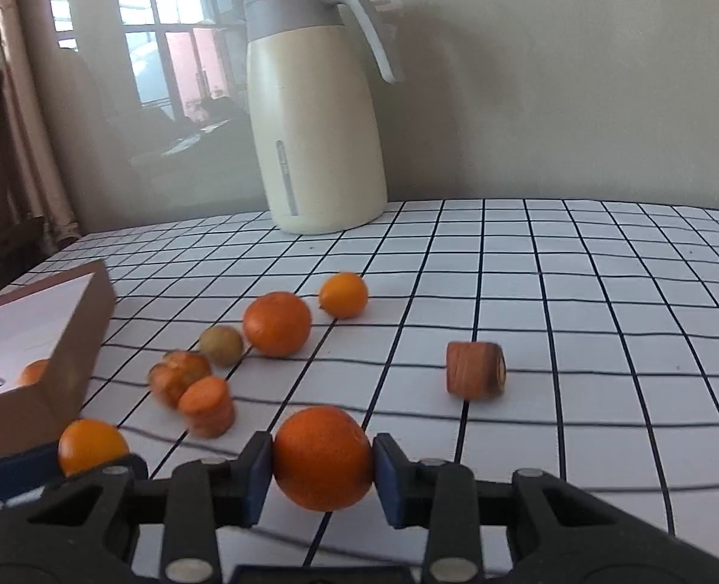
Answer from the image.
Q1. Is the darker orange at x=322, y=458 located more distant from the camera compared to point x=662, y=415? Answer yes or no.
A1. no

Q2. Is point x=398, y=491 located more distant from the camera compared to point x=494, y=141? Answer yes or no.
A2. no

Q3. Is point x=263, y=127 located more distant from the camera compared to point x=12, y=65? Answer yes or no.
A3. no

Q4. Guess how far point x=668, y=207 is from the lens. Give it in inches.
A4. 16.9

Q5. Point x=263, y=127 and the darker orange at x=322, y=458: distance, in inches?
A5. 15.5

